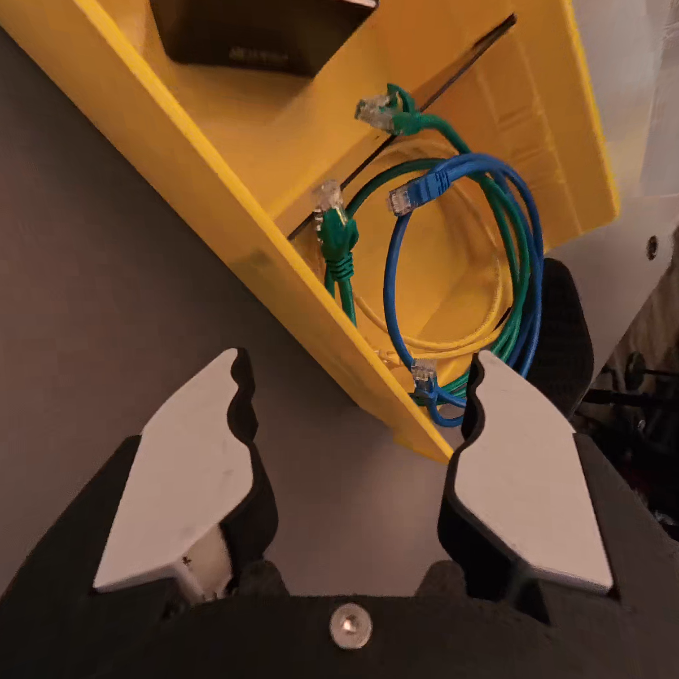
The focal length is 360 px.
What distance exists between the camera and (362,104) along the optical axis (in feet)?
0.46

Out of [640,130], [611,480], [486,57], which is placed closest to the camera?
[611,480]

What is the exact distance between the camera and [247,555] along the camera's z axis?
0.227 ft

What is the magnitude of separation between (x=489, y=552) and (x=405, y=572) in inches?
11.59

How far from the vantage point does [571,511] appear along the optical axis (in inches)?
2.49

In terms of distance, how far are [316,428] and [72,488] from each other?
133 mm

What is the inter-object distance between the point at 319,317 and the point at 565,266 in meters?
0.33

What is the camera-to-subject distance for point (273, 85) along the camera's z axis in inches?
8.79

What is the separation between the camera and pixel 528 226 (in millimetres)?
261

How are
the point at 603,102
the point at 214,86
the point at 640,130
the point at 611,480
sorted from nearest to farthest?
the point at 611,480 < the point at 214,86 < the point at 603,102 < the point at 640,130

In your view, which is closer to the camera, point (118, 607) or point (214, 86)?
point (118, 607)

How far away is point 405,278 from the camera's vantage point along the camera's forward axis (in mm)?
282

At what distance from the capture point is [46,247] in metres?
0.17

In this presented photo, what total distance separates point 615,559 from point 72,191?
0.23m

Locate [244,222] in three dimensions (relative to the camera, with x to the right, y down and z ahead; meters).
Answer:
(-0.031, -0.037, 0.127)

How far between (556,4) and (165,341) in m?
0.26

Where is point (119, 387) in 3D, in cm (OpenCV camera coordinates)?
(-11.0, 2.6, 18.7)

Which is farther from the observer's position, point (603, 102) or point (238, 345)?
point (603, 102)

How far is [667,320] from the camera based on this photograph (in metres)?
2.42

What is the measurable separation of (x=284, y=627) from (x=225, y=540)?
2.2 cm

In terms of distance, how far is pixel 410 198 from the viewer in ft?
0.60

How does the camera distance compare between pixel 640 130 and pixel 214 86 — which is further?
pixel 640 130

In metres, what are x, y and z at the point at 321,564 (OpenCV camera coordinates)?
(-0.013, 0.168, 0.252)
